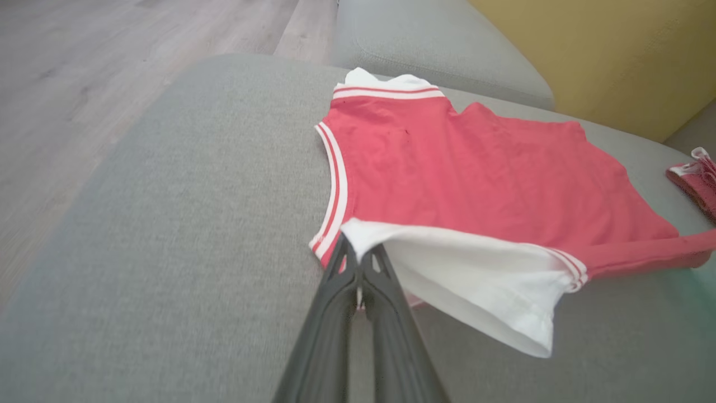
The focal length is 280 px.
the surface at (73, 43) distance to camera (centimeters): 100
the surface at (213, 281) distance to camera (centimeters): 19
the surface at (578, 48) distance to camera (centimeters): 67
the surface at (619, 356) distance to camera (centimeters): 22
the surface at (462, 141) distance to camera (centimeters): 33
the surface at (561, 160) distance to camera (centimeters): 34
